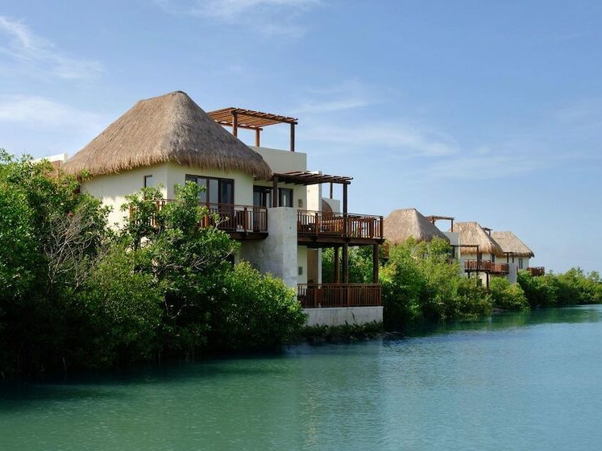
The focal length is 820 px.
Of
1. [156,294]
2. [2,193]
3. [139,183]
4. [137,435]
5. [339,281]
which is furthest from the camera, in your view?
[339,281]

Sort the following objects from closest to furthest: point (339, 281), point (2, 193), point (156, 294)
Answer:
point (2, 193)
point (156, 294)
point (339, 281)

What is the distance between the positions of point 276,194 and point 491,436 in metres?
16.7

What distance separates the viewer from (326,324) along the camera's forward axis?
28101 millimetres

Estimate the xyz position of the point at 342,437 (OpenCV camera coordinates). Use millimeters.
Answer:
(629, 3191, 12380)

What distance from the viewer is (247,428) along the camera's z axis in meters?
13.1

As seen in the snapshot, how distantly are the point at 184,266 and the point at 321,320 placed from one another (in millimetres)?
7674

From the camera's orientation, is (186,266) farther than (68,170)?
No

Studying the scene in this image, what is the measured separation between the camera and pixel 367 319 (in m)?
29.8

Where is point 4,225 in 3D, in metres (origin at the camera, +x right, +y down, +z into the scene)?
(-5.86, 0.01, 16.24)

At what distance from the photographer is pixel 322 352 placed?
24.1 metres

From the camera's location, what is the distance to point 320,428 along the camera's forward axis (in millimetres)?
13089

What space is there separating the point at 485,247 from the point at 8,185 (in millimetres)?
51361

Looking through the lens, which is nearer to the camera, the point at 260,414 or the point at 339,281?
the point at 260,414

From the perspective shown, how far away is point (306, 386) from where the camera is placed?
17.2 m

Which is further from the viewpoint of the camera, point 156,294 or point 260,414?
point 156,294

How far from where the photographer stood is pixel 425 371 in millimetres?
19851

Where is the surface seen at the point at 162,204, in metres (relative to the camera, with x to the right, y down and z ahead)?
(-3.88, -0.58, 23.05)

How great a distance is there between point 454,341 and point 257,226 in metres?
7.95

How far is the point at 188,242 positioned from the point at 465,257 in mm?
47048

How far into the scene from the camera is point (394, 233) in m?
54.3

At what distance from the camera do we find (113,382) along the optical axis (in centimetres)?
1750

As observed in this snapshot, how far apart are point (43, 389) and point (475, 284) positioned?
34.8m
